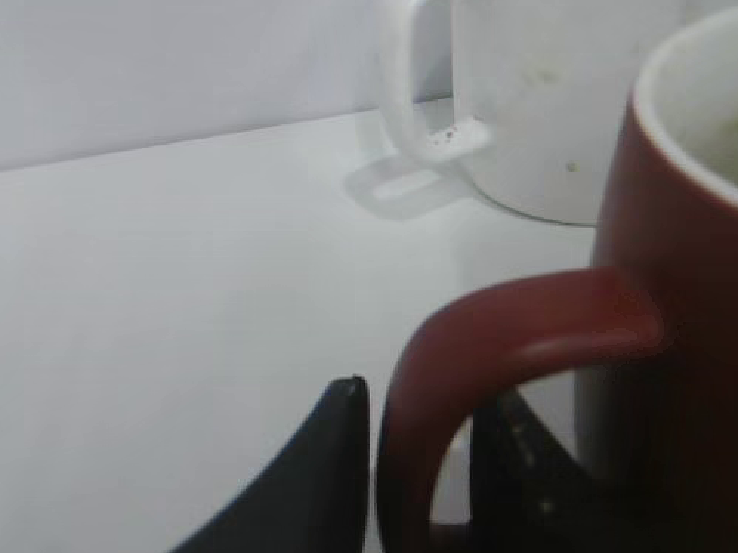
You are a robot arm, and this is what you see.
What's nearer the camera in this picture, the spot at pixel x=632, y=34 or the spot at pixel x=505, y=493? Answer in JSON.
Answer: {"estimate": "spot at pixel x=505, y=493"}
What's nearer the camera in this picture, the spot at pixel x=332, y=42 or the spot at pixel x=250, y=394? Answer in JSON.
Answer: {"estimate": "spot at pixel x=250, y=394"}
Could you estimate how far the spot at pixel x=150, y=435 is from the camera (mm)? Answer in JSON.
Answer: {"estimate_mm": 164}
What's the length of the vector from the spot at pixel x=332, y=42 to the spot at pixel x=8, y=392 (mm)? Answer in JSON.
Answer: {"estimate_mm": 165}
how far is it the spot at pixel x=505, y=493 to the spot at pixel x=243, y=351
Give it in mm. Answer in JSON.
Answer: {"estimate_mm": 105}
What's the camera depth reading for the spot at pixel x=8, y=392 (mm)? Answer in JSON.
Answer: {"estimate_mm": 183}
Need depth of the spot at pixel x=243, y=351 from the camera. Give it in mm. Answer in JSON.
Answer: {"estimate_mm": 182}
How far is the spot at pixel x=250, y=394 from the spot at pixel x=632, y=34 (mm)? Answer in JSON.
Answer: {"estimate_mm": 126}
